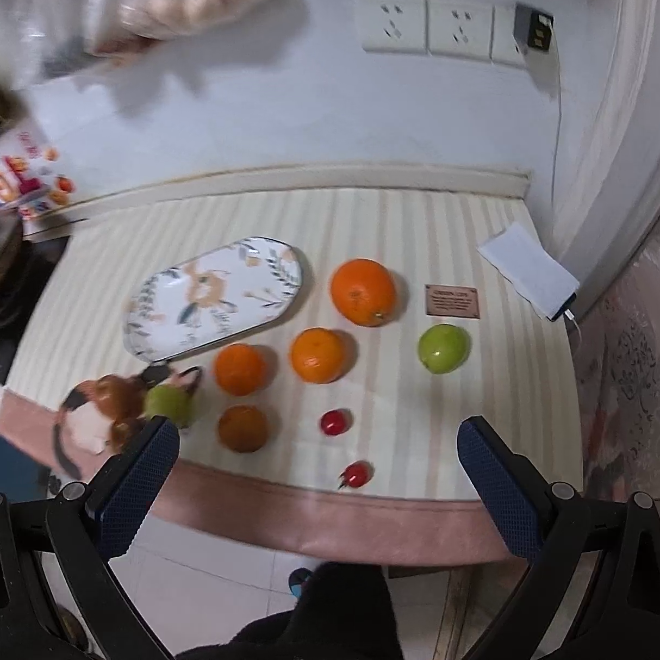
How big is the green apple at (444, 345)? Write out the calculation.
True span ≈ 5.7 cm
Edge pixels: (444, 323), (444, 374)
Span in the image = 374 - 323 = 51 px
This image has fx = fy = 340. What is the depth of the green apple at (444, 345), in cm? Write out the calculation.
Distance from the camera = focal length × true span / span in the image = 340 × 5.7 / 51 = 38.0 cm
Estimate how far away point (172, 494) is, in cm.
34.5
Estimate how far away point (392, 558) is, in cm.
28.2
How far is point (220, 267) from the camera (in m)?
0.496
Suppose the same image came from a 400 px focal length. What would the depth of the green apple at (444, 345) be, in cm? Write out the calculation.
Distance from the camera = focal length × true span / span in the image = 400 × 5.7 / 51 = 44.7 cm
